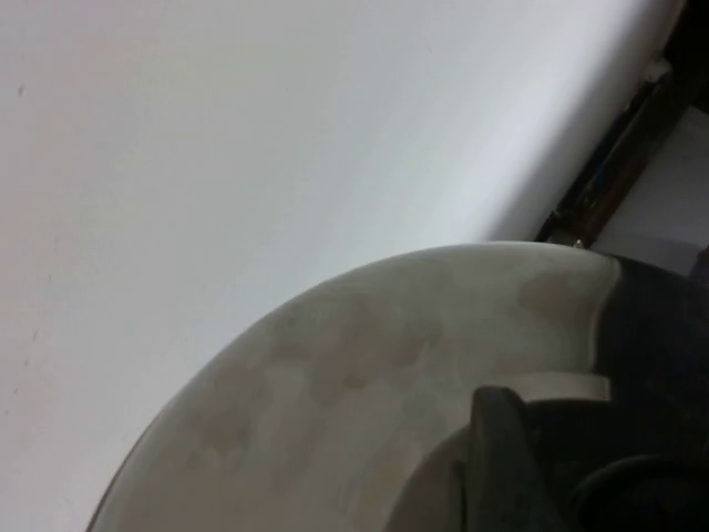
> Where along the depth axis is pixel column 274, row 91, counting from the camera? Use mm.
464 mm
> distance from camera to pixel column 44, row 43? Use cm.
30.4 cm
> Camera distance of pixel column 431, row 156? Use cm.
78.2 cm
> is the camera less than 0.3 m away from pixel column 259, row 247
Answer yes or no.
no
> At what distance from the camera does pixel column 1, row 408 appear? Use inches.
17.1 in
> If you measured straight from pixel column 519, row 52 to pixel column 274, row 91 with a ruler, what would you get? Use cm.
46.8 cm
